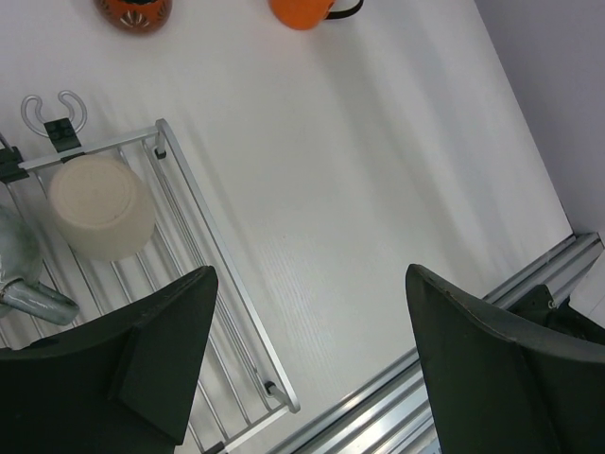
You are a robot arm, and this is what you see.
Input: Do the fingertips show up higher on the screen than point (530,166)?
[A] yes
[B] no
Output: [B] no
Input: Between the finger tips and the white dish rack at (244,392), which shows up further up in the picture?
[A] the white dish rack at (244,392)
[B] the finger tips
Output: [B] the finger tips
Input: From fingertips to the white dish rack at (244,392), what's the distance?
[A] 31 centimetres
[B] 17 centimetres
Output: [A] 31 centimetres
